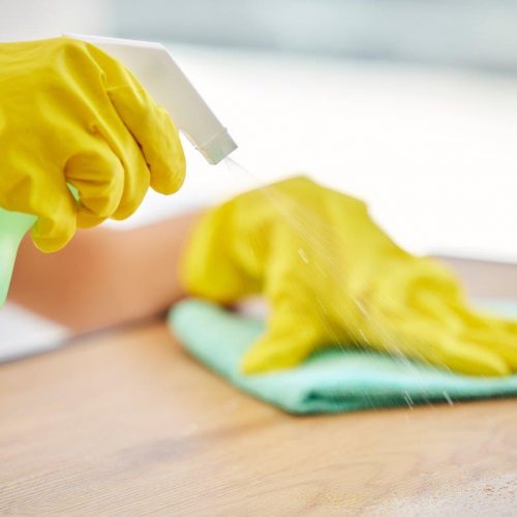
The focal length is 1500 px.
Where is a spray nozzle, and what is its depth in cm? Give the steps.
Pixel: (171, 92)
Endpoints: (78, 34), (229, 152)
Size in pixels = √((229 - 78)² + (152 - 34)²) = 192 px
True size ≈ 8.5 cm
Distance from the camera = focal length × true size / size in pixels = 1500 × 8.5 / 192 = 66.4 cm
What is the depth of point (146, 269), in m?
0.99
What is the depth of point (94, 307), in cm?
95.0
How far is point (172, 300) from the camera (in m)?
1.00
